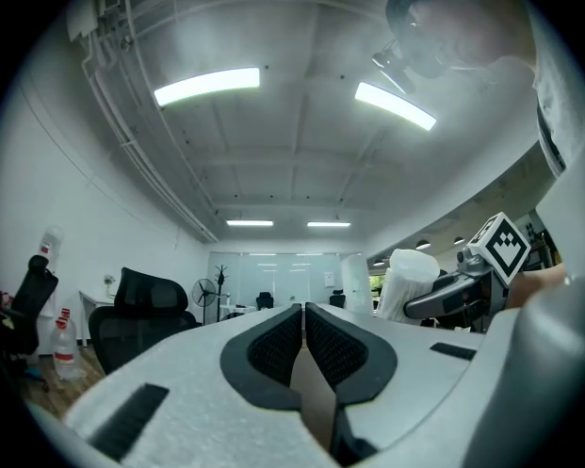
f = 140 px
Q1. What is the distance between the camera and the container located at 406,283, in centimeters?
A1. 15.9cm

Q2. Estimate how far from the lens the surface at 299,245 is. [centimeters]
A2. 462.6cm

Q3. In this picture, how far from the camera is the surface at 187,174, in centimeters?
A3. 271.8cm

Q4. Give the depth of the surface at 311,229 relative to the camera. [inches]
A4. 194.0in

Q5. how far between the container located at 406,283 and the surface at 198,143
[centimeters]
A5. 349.7cm

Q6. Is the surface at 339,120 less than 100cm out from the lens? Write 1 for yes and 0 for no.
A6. 0

